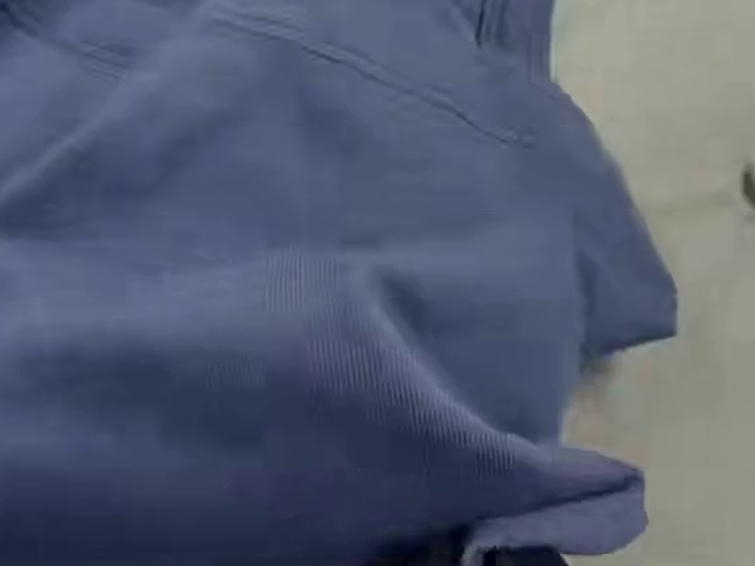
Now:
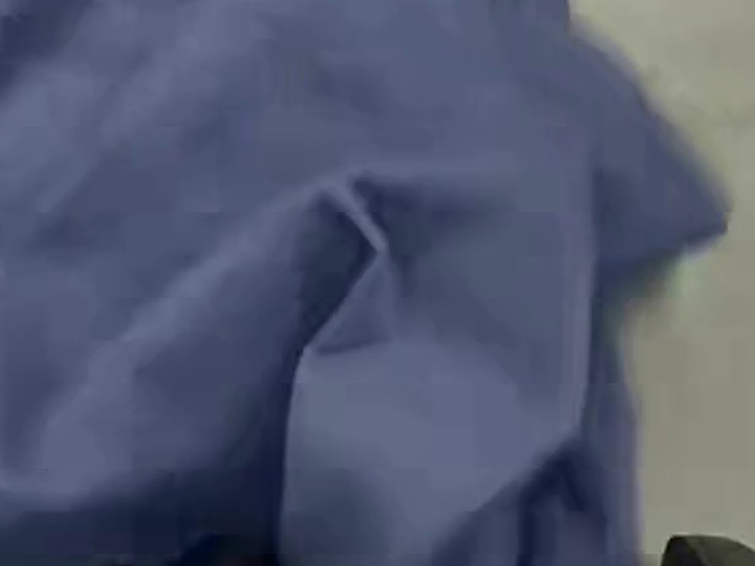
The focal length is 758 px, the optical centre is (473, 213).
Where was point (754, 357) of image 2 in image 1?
[680, 440]
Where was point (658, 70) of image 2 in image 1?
[622, 146]
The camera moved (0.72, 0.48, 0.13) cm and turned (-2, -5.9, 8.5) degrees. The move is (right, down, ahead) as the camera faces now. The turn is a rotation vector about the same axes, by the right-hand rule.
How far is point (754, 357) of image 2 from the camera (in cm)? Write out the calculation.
Same point in image 1: (680, 440)
Lens distortion: too large to triangulate
Estimated depth ≈ 13.1 cm
